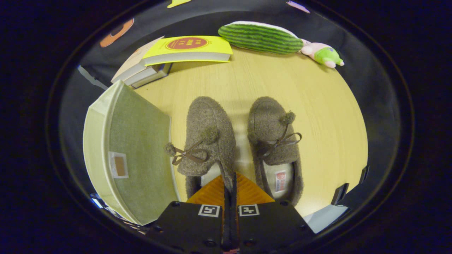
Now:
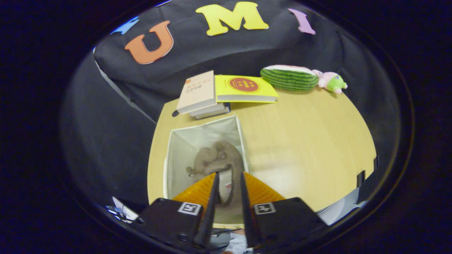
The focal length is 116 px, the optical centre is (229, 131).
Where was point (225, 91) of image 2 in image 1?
[156, 52]
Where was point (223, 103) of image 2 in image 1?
[153, 66]
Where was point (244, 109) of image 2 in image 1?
[185, 71]
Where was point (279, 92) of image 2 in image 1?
[238, 51]
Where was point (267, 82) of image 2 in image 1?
[225, 40]
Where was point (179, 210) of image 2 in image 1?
on the gripper
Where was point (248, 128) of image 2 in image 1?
[178, 96]
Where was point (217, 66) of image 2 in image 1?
[173, 29]
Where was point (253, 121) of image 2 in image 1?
[188, 86]
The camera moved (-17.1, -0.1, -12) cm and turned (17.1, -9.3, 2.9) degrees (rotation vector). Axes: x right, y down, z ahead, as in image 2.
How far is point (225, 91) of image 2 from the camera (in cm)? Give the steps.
Same point in image 1: (156, 52)
Lens distortion: too large to triangulate
Depth by eye ≈ 43.0 cm
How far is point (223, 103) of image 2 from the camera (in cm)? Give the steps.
Same point in image 1: (153, 66)
Lens distortion: too large to triangulate
Depth by eye ≈ 46.0 cm
